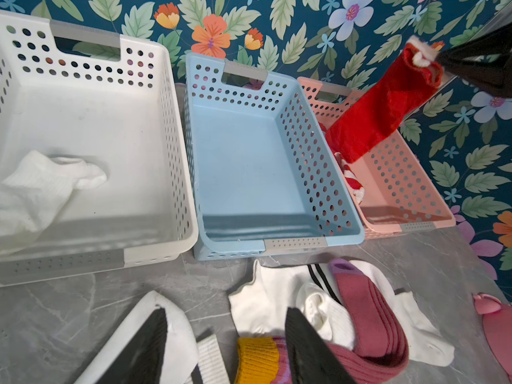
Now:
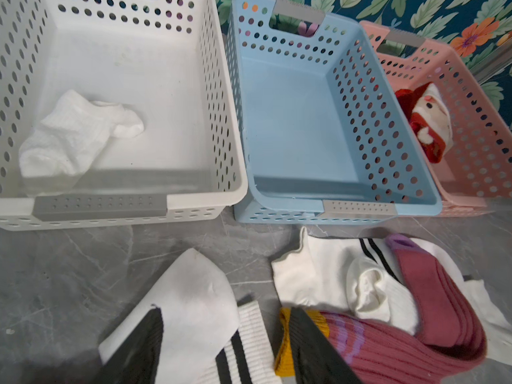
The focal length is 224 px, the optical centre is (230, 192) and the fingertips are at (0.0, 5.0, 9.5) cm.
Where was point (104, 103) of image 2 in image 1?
[67, 160]
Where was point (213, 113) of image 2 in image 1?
[172, 162]
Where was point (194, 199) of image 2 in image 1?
[150, 250]
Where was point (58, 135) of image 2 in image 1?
[20, 195]
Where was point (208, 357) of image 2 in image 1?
out of view
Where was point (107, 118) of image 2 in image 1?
[70, 175]
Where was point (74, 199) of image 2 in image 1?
[35, 262]
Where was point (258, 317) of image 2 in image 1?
[216, 350]
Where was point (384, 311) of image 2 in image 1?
[327, 330]
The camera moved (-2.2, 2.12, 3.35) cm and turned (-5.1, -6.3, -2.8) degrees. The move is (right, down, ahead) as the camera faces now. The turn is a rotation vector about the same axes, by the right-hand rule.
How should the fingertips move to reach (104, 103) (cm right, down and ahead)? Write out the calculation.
In image 1: (67, 160)
Lens distortion: small, but non-square pixels can throw off triangulation
Estimated depth ~ 23.3 cm
Right of the camera ~ -13.1 cm
Down from the camera ~ -8.7 cm
From the fingertips = (right, down, depth) - fingertips = (-13.1, -8.7, 23.3) - (0.0, 5.0, 9.5) = (-13.1, -13.7, 13.8) cm
Would the fingertips close on that exact spot? no
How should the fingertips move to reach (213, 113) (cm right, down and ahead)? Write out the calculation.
In image 1: (172, 162)
Lens distortion: small, but non-square pixels can throw off triangulation
Estimated depth ~ 26.3 cm
Right of the camera ~ -2.0 cm
Down from the camera ~ -8.7 cm
From the fingertips = (right, down, depth) - fingertips = (-2.0, -8.7, 26.3) - (0.0, 5.0, 9.5) = (-2.0, -13.7, 16.8) cm
Would the fingertips close on that exact spot? no
